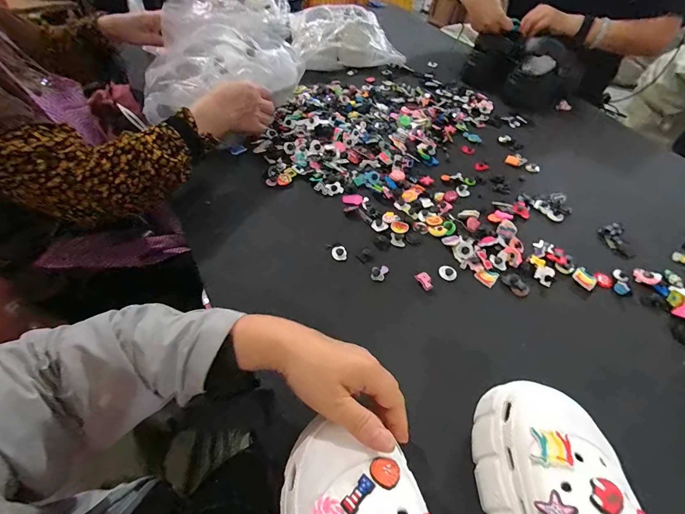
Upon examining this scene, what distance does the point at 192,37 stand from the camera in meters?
0.548

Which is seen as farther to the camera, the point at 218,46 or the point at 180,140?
the point at 218,46

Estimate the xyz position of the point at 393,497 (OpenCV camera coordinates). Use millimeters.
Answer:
(36, 170, 234)

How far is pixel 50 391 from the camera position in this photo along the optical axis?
0.784ft

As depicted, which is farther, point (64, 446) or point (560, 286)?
point (560, 286)

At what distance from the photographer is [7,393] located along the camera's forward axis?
20.9 centimetres

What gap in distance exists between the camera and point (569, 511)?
0.221 meters

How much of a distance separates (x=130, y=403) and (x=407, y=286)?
33.2 centimetres

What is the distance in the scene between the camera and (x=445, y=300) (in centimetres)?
45.3

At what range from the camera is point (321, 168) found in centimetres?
59.9

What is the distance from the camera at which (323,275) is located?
46.2cm

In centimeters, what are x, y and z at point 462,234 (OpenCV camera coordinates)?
(18.4, -3.4, 50.6)

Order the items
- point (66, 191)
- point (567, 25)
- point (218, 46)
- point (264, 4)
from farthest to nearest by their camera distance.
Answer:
point (264, 4)
point (567, 25)
point (218, 46)
point (66, 191)

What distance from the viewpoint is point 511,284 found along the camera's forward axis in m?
0.461

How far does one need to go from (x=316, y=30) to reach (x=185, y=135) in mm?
528

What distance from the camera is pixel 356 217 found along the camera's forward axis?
521mm

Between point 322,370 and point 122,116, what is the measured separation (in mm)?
1074

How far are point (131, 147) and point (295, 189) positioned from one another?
24.0 centimetres

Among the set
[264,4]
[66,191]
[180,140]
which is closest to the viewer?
[66,191]

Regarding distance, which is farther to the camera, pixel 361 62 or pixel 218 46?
pixel 361 62

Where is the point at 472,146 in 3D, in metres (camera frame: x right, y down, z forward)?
(0.266, -0.226, 0.674)

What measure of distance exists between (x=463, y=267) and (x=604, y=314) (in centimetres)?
18.4

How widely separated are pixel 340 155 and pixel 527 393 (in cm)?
47.9
